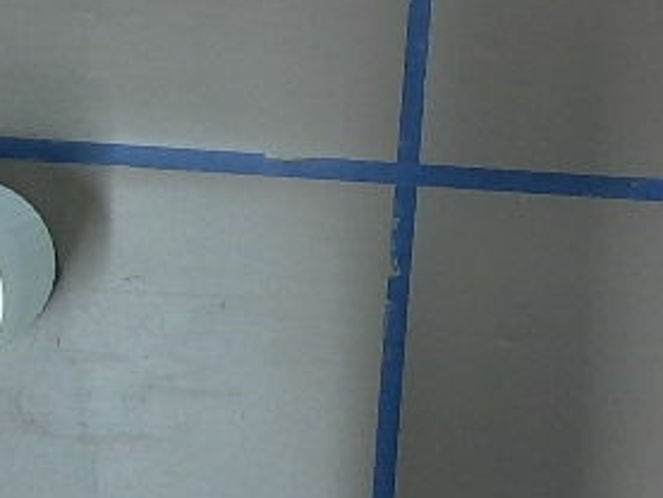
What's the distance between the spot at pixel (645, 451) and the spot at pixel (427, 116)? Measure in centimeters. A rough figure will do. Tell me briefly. They're about 18 centimetres apart.
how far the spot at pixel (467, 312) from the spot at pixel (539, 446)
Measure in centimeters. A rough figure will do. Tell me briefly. About 7 centimetres.
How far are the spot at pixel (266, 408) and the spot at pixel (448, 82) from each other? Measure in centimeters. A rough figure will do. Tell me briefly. It's about 17 centimetres.
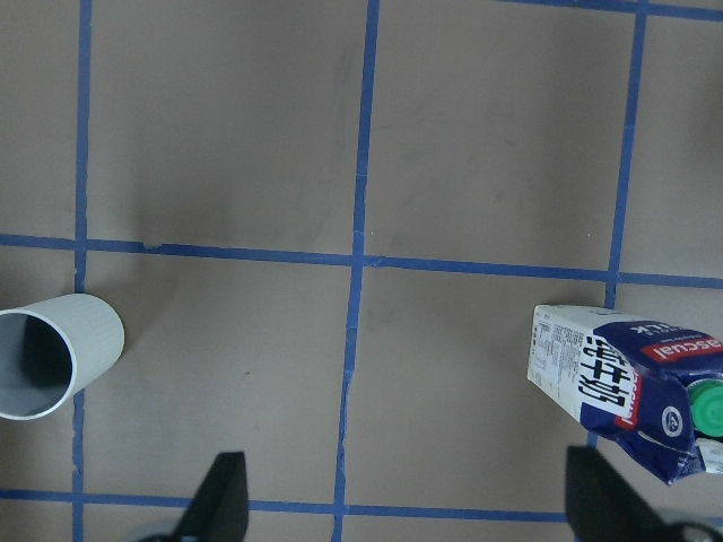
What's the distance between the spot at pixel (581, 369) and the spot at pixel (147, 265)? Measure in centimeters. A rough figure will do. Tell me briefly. They're about 37 centimetres apart.
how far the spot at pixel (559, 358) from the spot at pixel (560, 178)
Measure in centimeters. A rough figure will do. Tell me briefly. About 16 centimetres.
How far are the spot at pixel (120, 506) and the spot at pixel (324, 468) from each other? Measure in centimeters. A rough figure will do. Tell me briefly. It's about 20 centimetres.
